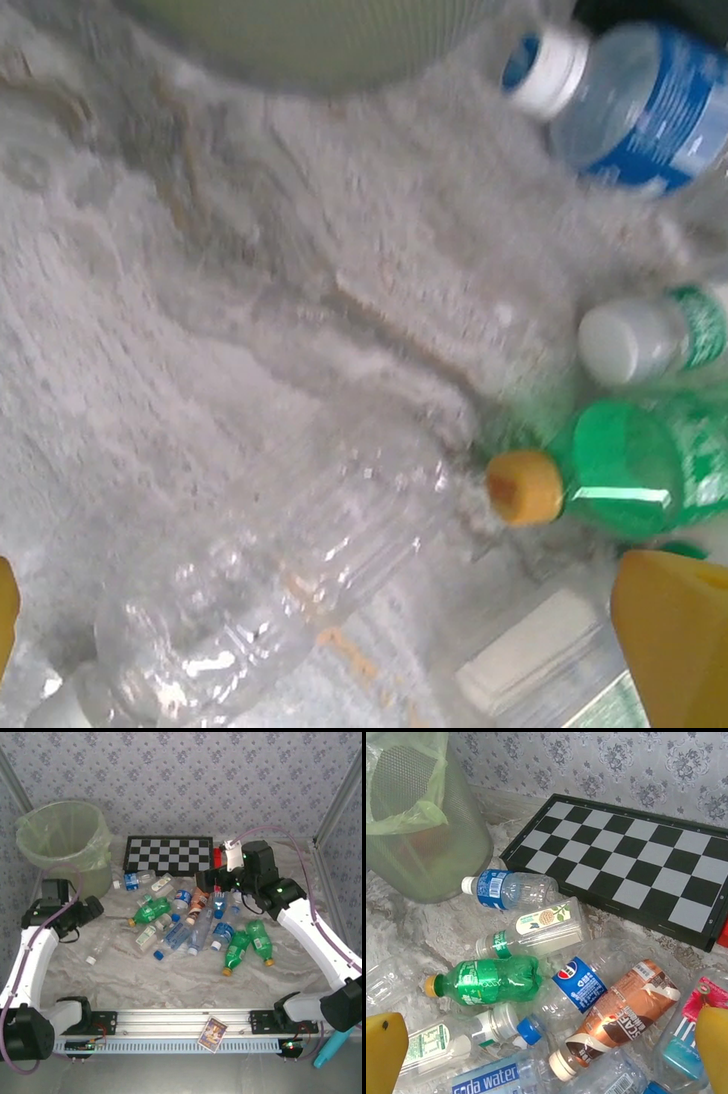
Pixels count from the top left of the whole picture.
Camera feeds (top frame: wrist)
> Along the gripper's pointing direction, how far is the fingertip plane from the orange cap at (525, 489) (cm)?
12.4
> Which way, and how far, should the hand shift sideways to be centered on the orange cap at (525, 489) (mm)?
86 right
